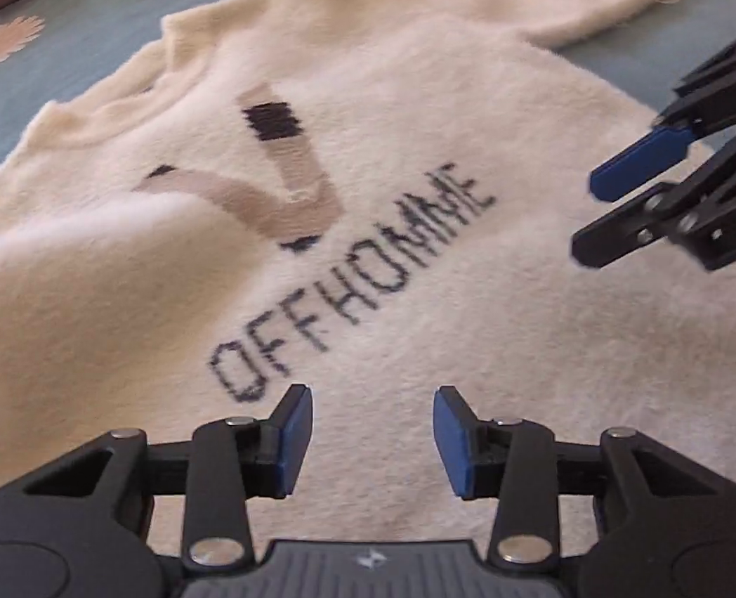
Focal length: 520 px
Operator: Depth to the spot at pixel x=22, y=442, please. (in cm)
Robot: about 17.7 cm
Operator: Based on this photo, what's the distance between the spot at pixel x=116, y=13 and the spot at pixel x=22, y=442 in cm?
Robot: about 47.0 cm
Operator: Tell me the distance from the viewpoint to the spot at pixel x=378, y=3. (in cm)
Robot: about 37.0 cm
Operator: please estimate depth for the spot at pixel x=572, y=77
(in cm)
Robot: about 30.6 cm
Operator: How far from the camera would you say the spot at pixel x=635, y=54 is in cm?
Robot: about 35.8 cm
